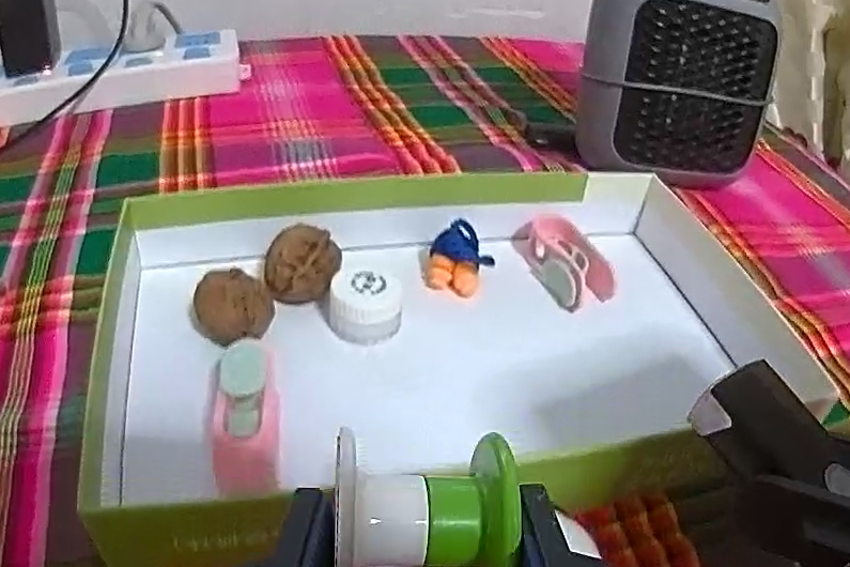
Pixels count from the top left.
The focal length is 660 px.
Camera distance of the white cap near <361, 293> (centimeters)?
The camera is 23 cm from the white cap near <361, 293>.
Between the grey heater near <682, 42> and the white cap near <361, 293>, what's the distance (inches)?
Approximately 9 in.
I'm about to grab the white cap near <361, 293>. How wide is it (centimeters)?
Just about 3 cm.
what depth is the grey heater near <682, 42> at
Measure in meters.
Depth: 0.30 m.
